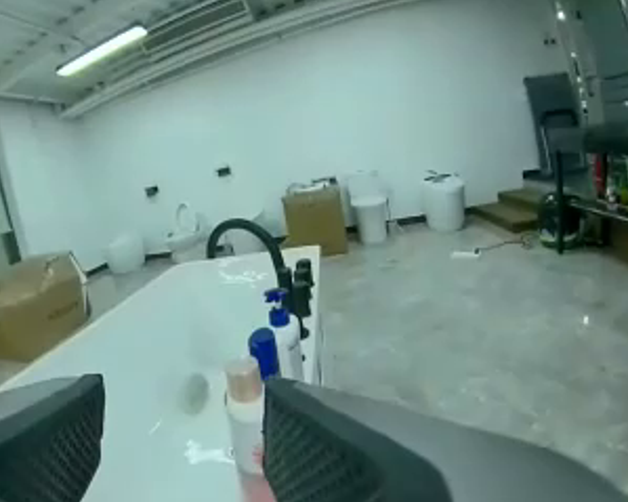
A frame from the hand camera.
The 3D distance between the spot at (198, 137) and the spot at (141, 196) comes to 1.19 m.
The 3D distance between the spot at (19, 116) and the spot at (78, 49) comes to 1.34 m.
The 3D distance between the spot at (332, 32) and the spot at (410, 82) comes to 1.03 m.
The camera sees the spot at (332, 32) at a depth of 3.27 m.
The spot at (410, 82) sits 3.42 m from the camera.
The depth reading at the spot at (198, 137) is 3.63 m.
